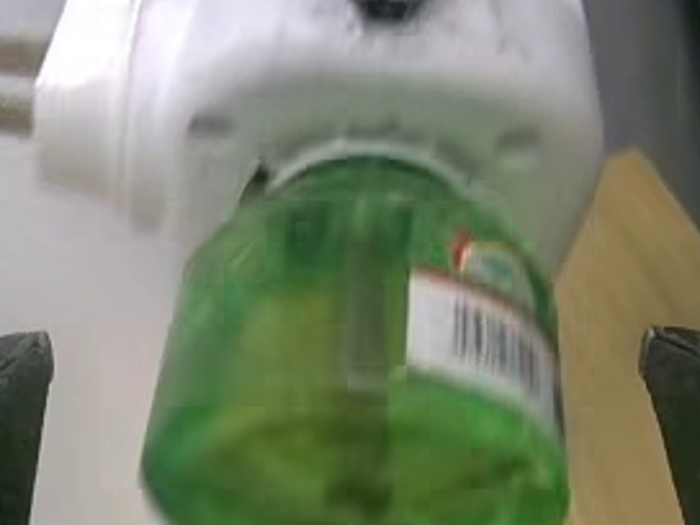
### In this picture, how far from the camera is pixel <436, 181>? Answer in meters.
0.109 metres

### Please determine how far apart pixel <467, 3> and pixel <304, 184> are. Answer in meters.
0.027 metres

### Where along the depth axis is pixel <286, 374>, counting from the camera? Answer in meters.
0.091 metres

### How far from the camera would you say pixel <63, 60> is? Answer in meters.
0.119 metres

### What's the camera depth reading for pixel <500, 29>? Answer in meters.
0.112 metres

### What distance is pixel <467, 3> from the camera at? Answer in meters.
0.113 metres

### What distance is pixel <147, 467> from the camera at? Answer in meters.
0.098 metres

